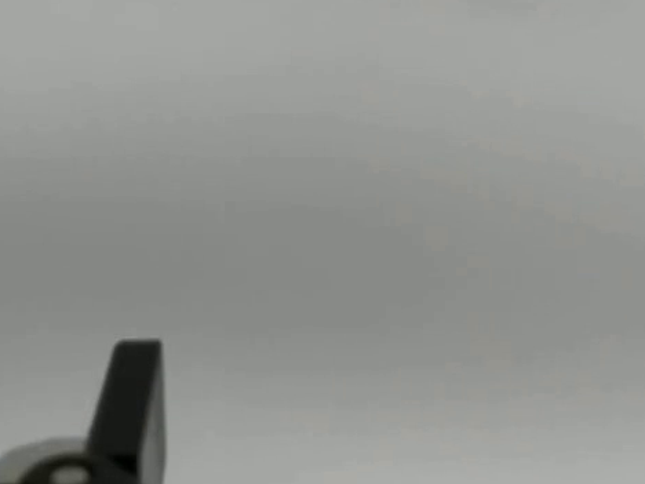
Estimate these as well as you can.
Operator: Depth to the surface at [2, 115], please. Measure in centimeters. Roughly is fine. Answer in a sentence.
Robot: The distance between the lens and the surface at [2, 115] is 41 cm.
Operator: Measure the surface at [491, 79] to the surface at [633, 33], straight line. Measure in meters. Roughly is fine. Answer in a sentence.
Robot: The segment joining the surface at [491, 79] and the surface at [633, 33] has a length of 0.05 m.
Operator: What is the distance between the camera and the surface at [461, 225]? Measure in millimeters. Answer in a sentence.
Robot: The camera is separated from the surface at [461, 225] by 399 mm.
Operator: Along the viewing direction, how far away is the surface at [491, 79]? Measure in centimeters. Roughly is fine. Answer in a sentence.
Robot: Looking through the camera, the surface at [491, 79] is about 37 cm away.
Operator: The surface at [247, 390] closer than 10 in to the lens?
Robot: No
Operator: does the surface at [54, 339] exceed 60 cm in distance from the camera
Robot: No
